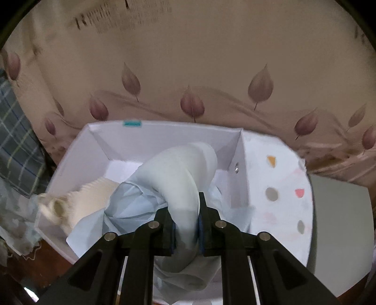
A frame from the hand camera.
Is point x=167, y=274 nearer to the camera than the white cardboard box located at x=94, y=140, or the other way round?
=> point x=167, y=274
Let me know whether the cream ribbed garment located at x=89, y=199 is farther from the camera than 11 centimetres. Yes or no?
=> yes
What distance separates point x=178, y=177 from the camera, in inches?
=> 4.1 inches
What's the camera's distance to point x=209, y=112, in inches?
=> 13.4 inches
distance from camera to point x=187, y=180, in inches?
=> 4.2 inches
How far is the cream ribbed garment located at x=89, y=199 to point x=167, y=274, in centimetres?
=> 17.6 centimetres
